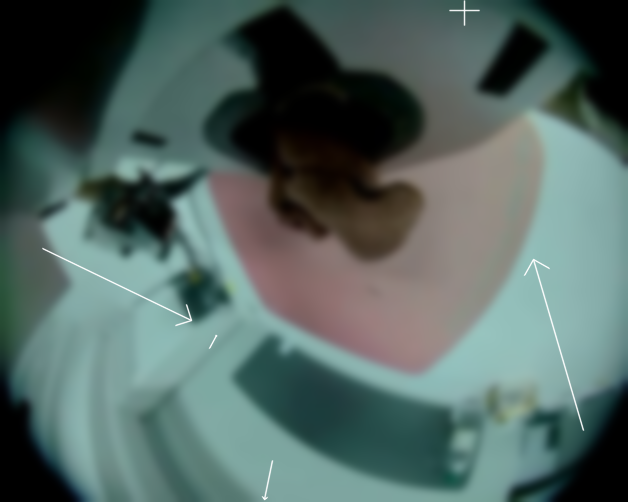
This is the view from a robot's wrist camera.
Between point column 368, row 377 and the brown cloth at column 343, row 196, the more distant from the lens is point column 368, row 377.
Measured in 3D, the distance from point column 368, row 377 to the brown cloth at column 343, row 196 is 499 millimeters.
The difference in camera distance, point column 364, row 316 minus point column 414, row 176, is 111 millimeters.
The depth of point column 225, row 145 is 51 millimeters.
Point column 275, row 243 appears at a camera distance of 224 millimeters.
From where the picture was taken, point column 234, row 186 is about 208 millimeters away.
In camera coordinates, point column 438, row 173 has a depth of 78 millimeters.
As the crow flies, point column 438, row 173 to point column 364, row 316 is 193 millimeters.
